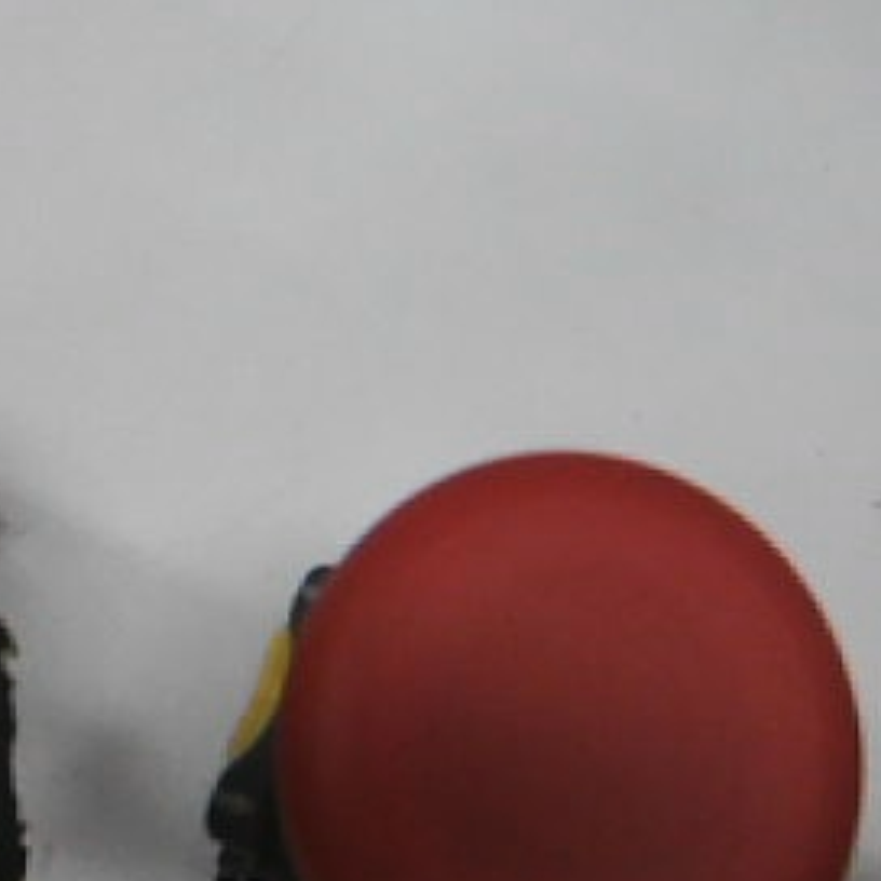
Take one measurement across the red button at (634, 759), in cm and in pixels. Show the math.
True span ~ 3.8 cm
Edge pixels: (280, 759), (859, 759)
Span in pixels = 859 - 280 = 579 px
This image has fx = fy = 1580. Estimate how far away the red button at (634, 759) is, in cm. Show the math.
Depth = focal length * true span / span in pixels = 1580 * 3.8 / 579 = 10.4 cm
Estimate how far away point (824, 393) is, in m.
0.20
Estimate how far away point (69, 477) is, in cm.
17.6
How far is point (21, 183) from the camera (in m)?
0.19
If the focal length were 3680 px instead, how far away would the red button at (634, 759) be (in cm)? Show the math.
Depth = focal length * true span / span in pixels = 3680 * 3.8 / 579 = 24.2 cm
